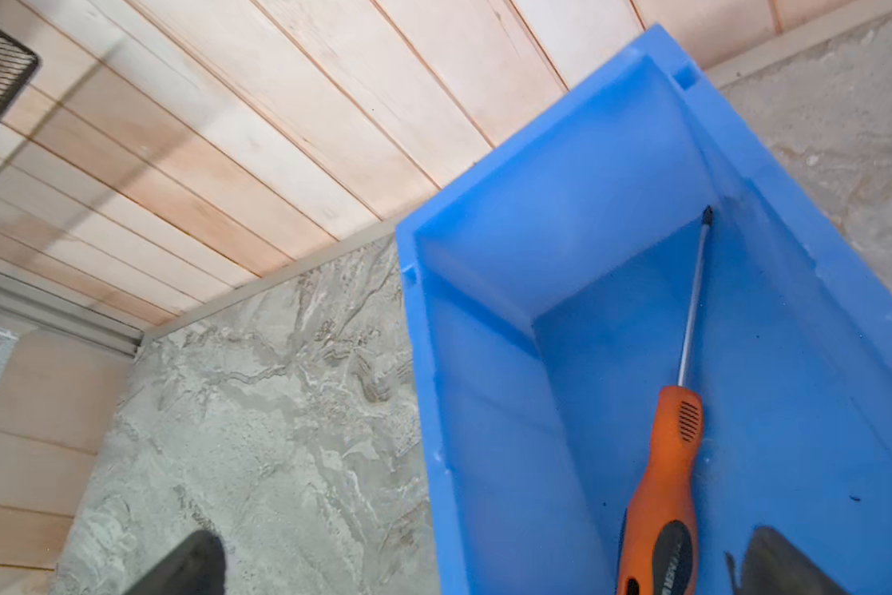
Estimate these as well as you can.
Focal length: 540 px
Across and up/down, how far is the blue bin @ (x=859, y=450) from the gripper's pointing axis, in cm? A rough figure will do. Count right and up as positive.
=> (+15, -7)
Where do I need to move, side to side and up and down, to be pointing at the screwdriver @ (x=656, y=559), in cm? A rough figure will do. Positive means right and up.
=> (+7, -11)
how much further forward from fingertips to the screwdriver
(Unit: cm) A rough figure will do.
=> 8
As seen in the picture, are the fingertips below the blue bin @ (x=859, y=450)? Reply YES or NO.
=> YES
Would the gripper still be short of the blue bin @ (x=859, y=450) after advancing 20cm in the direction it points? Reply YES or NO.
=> NO
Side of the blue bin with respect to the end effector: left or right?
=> right
